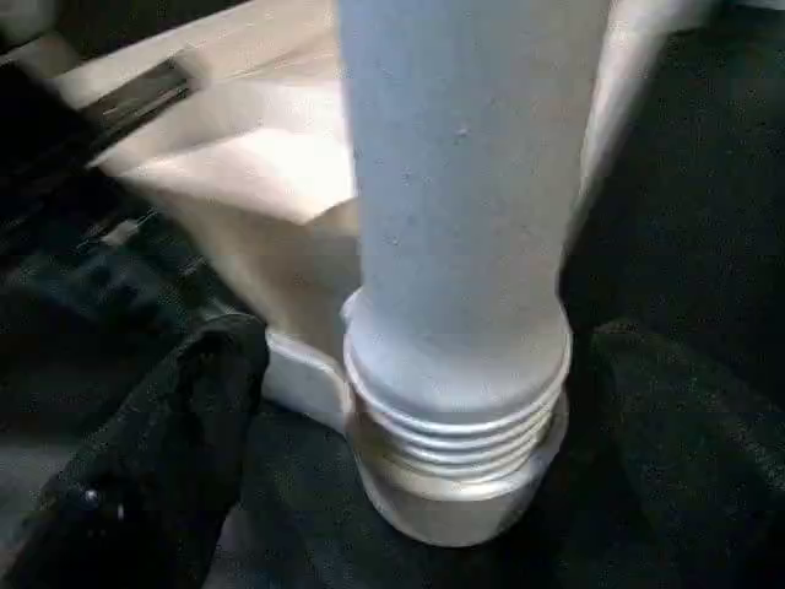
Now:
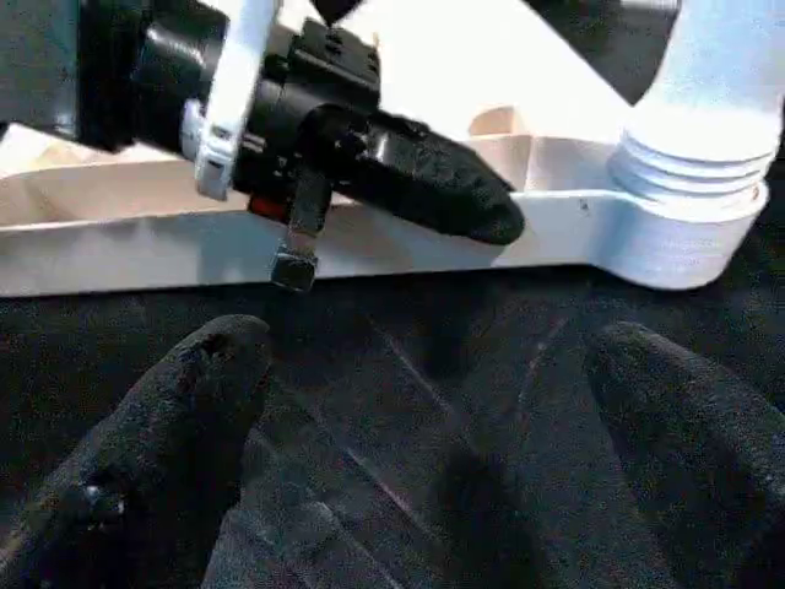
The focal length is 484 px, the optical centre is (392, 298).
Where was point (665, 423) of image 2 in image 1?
on the gripper
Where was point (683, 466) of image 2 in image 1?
on the gripper
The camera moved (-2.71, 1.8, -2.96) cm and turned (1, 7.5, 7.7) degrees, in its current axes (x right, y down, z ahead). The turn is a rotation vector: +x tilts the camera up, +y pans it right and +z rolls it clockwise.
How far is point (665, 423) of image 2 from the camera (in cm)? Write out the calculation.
Same point in image 1: it moves with the camera, so can't triangulate
Depth by eye ≈ 6.9 cm
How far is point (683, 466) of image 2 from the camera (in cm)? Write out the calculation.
Same point in image 1: it moves with the camera, so can't triangulate
Depth by eye ≈ 6.5 cm
